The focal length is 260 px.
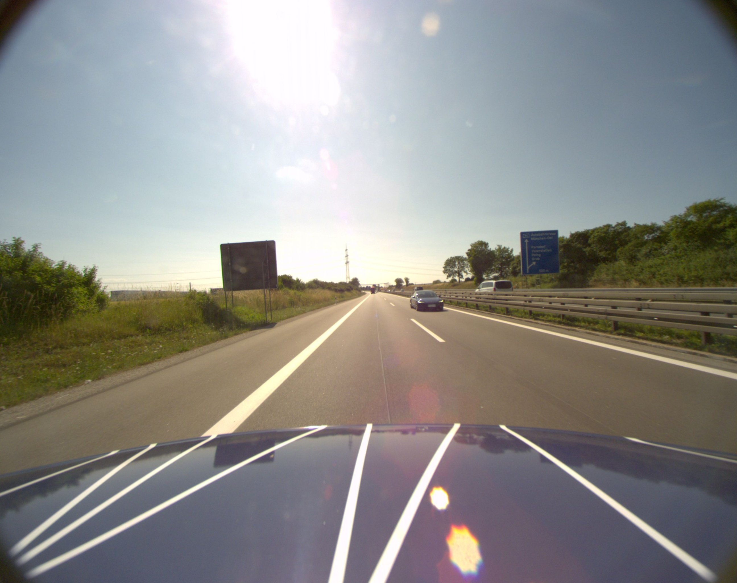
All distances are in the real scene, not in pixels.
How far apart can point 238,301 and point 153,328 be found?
839 cm

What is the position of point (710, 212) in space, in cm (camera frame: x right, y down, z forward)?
(2777, -666, 2109)

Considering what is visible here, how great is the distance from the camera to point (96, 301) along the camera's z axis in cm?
989

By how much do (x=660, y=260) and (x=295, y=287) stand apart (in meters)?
39.0

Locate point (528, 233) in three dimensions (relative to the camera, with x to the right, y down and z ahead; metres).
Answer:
(21.87, -8.38, 35.65)

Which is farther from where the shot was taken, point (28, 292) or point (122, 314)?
point (122, 314)

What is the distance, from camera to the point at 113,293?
10.8 meters

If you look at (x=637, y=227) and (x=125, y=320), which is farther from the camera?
(x=637, y=227)

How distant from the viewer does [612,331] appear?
7.47 meters

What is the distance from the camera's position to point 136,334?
9106mm

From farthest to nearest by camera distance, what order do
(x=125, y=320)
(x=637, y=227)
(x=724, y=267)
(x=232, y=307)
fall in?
(x=637, y=227) → (x=724, y=267) → (x=232, y=307) → (x=125, y=320)

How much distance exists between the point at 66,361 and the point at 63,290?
8.74ft

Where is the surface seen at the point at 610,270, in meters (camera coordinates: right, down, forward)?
(25.43, -2.50, 27.31)

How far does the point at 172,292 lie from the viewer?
493 inches

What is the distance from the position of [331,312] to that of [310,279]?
36593mm

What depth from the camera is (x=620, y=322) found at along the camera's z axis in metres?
6.83

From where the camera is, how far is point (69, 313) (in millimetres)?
8119

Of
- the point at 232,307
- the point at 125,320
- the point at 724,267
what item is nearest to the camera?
the point at 125,320

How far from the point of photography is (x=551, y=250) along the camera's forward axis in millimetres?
35590

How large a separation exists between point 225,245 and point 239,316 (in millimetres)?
4613

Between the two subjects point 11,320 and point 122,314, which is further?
point 122,314

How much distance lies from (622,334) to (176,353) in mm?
13071

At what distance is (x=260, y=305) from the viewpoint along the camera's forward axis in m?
18.9
